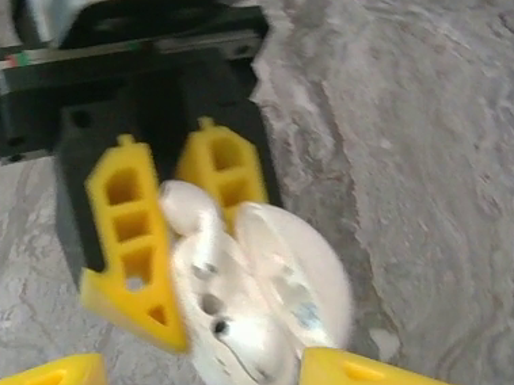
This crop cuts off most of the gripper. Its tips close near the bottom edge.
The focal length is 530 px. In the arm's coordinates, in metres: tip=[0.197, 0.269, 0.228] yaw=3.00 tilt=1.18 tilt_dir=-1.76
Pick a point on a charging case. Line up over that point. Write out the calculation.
Charging case: at (274, 286)
Spot straight below the gripper: below the image
Offset right in the image ≈ 0.023 m
Offset up in the image ≈ 0.036 m
Image right, in the arm's axes = (cos(yaw), sin(yaw)) = (cos(3.00), sin(3.00)) = (-0.990, 0.141)
Image up, in the arm's axes = (-sin(yaw), cos(yaw)) = (-0.141, -0.990)
Move = offset right × image right + offset up × image up = 0.023 × (-0.990, 0.141) + 0.036 × (-0.141, -0.990) = (-0.028, -0.032) m
Goal = tip + move = (0.197, 0.269) + (-0.028, -0.032) = (0.169, 0.237) m
Distance to move = √((-0.028)² + (-0.032)²) = 0.043 m
Lined up before the move (within 0.02 m)? 0.043 ≥ 0.02, so no
